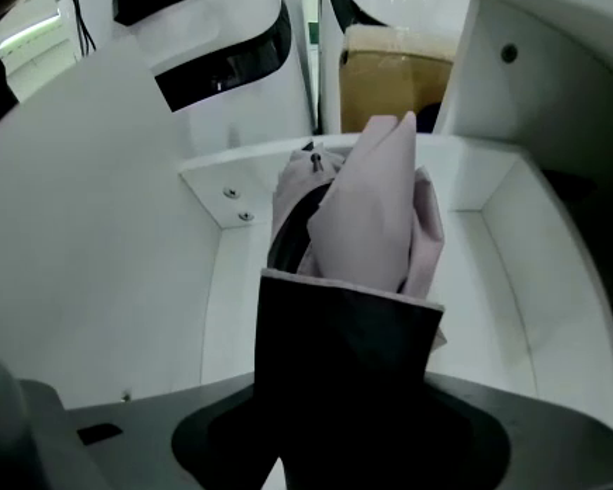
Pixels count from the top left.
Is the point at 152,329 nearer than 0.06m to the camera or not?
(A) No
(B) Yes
A
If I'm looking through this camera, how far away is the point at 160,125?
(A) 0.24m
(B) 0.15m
B
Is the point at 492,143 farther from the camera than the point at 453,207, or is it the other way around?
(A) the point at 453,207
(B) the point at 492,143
A
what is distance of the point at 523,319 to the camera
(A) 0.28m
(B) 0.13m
B
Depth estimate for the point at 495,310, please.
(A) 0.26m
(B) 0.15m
B
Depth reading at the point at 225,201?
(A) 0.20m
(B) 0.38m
A
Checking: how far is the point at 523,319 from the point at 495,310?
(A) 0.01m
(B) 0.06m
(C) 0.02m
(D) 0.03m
D
